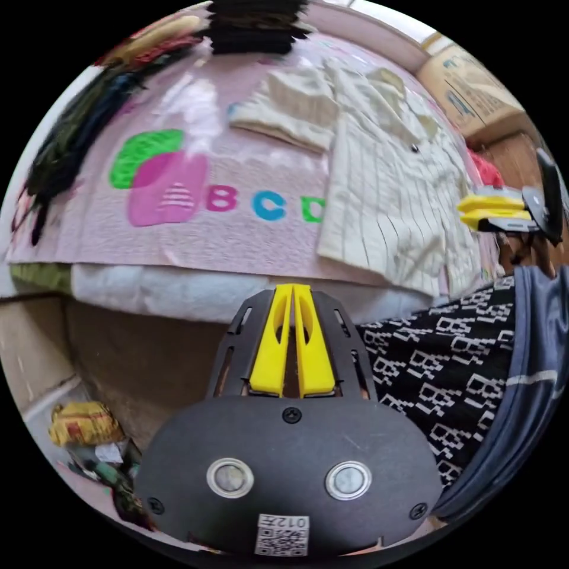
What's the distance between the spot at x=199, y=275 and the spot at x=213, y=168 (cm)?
13.7 cm
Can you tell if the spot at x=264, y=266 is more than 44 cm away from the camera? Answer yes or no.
no
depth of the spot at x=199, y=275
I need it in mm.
167 mm
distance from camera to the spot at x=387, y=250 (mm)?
202 mm
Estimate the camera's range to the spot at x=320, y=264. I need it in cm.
19.2 cm
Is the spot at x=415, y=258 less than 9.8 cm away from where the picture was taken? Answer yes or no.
no
